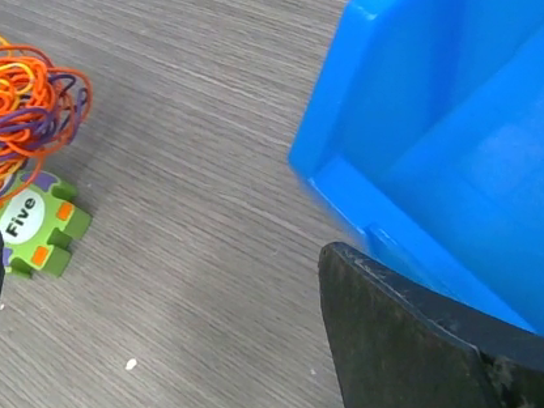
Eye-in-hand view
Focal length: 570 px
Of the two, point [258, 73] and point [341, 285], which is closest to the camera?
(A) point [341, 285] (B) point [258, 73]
(A) point [341, 285]
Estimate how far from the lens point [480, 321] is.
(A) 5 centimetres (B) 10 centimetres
(B) 10 centimetres
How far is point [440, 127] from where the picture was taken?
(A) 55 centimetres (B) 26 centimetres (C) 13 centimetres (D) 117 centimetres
(B) 26 centimetres
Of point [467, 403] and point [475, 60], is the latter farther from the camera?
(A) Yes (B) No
(A) Yes
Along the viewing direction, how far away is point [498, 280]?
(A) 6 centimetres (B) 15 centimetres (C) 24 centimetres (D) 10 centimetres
(C) 24 centimetres
